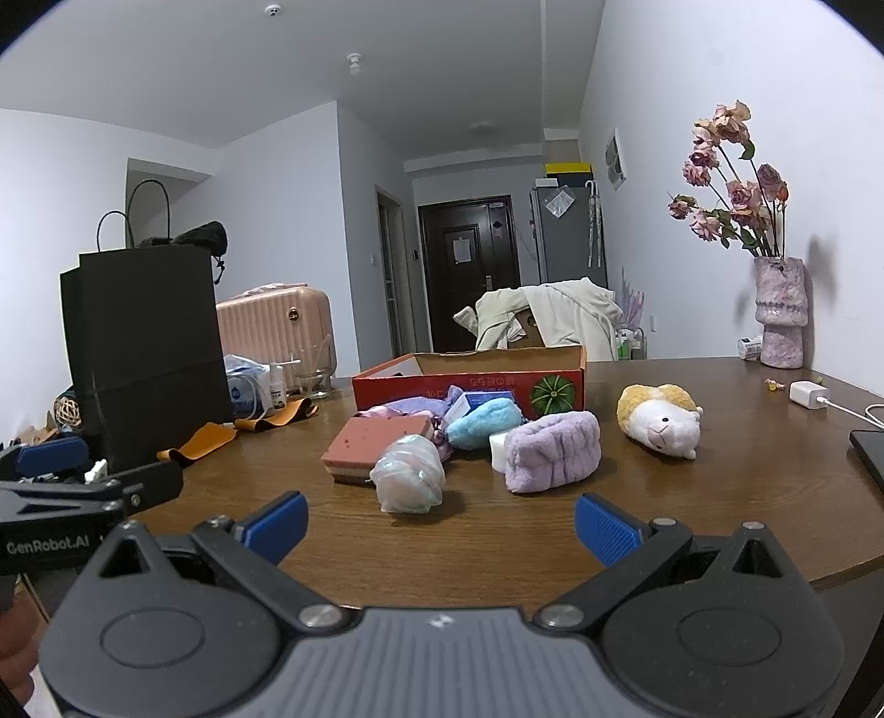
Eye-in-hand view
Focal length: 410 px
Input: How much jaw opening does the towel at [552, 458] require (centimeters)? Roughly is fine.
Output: 6 centimeters
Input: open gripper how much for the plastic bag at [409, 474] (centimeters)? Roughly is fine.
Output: 6 centimeters
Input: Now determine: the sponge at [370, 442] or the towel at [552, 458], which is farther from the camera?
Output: the sponge
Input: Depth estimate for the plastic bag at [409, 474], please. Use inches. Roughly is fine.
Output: 12 inches
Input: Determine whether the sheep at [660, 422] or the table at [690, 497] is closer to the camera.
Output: the table
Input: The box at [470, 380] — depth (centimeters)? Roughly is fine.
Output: 52 centimeters
